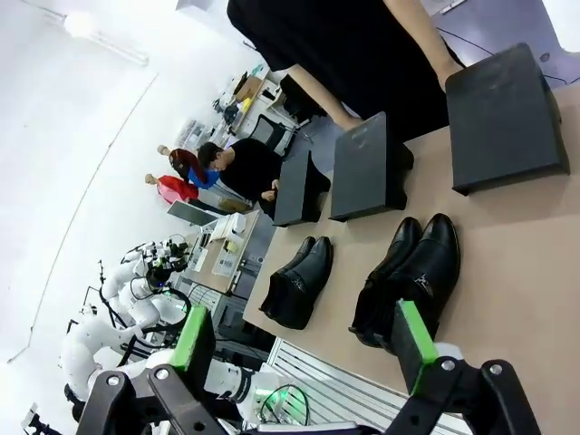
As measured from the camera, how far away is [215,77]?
5301mm

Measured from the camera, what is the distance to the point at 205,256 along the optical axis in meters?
2.784

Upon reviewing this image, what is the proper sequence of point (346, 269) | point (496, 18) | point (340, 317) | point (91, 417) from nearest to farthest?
point (91, 417)
point (340, 317)
point (346, 269)
point (496, 18)

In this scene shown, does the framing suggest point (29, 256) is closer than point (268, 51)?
No

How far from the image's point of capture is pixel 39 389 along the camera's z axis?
3.059m

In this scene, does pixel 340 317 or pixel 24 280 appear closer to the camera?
pixel 340 317

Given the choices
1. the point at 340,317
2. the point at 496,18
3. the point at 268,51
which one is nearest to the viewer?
the point at 340,317

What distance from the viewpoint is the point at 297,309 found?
83.0 centimetres

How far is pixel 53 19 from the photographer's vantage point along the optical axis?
416.7 centimetres

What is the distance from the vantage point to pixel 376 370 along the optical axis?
1.874ft

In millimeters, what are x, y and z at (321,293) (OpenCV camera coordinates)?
(82, 186, 860)

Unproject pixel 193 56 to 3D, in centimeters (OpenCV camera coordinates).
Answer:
(-164.6, -282.8, 490.4)

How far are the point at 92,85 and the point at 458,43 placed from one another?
5.862 meters

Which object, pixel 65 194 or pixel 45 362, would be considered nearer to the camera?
pixel 45 362

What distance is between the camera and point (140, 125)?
5.387 m

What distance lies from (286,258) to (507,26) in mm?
2095

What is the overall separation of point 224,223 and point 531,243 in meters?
2.393

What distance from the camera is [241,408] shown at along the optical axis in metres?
0.969

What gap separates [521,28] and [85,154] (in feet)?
19.591

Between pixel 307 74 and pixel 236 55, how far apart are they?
14.911ft

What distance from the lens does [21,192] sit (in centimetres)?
401.3

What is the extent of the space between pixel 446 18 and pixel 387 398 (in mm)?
2916

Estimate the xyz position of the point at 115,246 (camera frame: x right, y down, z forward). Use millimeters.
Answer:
(-2834, 365, 4792)
